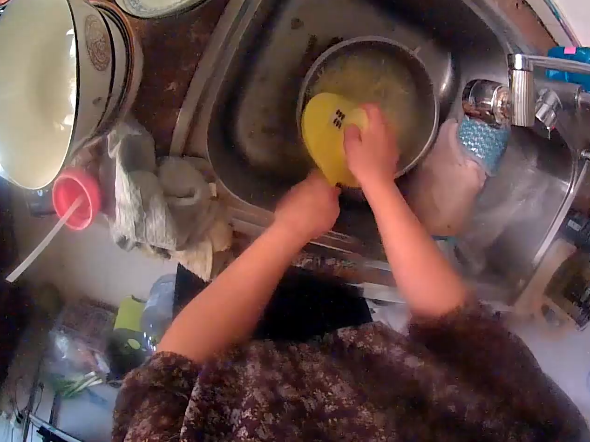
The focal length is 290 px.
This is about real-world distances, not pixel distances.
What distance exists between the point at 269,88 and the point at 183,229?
27.2 cm

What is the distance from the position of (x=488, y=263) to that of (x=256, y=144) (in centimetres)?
56.7

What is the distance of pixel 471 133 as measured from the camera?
361mm

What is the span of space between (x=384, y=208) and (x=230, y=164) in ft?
0.841

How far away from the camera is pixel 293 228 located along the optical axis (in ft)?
0.975

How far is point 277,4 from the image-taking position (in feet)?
1.195

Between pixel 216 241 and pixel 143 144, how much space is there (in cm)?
13.5

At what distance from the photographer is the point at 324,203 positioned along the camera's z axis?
333 mm

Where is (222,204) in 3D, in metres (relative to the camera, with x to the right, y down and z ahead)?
(-0.083, -0.017, 0.320)

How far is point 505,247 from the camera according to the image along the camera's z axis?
1.734ft

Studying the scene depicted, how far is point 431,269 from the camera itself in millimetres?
314

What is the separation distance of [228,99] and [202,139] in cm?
15.4

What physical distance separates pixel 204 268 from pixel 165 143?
0.483 ft

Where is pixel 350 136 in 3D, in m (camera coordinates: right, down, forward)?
(0.072, -0.112, 0.361)

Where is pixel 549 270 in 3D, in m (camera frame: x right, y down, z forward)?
(0.592, 0.137, 0.474)

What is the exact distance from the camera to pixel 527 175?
480mm

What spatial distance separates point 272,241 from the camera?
0.287m

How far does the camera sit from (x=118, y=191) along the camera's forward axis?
0.827 ft
